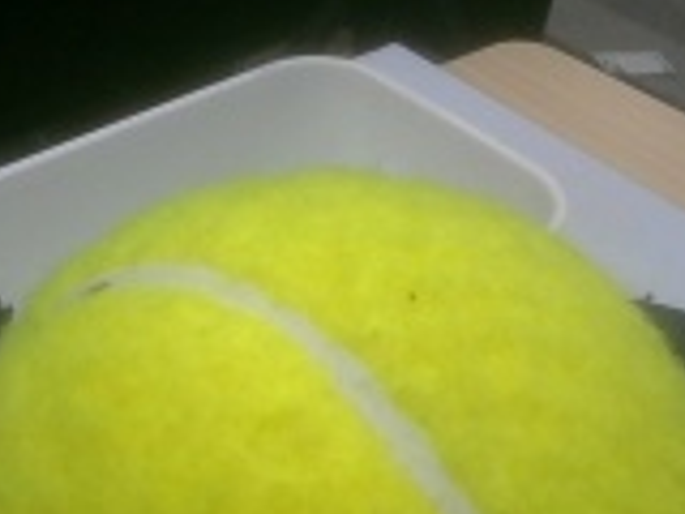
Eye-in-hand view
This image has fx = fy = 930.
In camera coordinates, the spot at pixel <66, 87> has a depth of 130.7 cm.
The spot at pixel <44, 19> and the spot at pixel <66, 87> are 12.2 cm apart.
Of the spot at pixel <413, 263> and the spot at pixel <622, 14>, the more remote from the camera is the spot at pixel <622, 14>.
